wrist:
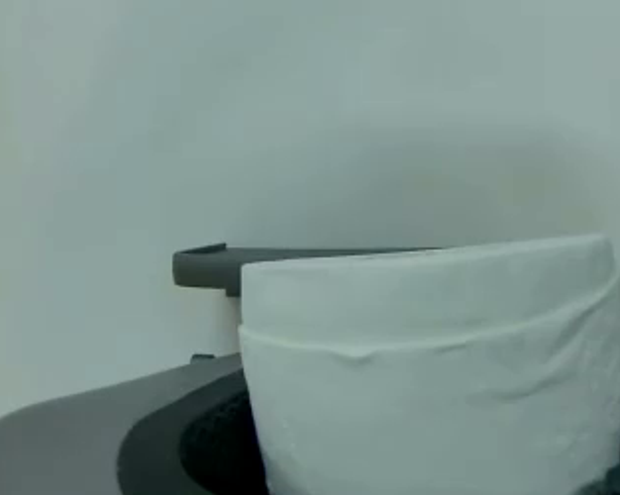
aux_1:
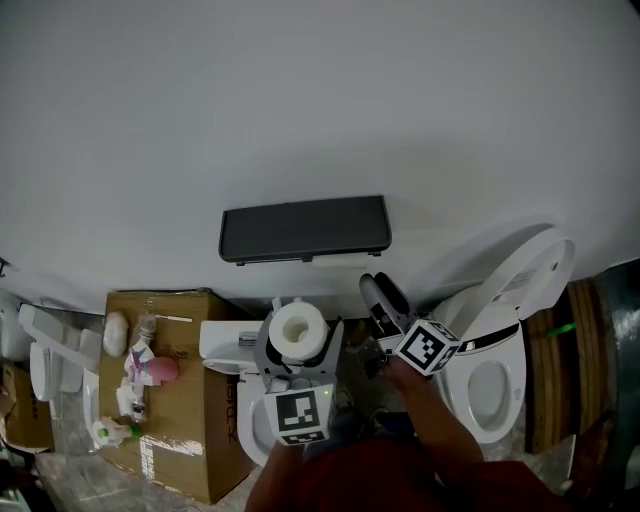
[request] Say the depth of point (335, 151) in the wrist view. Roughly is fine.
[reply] roughly 11 inches
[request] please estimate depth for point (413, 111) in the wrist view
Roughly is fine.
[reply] roughly 10 inches
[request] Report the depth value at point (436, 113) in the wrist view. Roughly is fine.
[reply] roughly 10 inches
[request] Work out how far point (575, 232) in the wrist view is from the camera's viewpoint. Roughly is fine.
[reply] roughly 9 inches
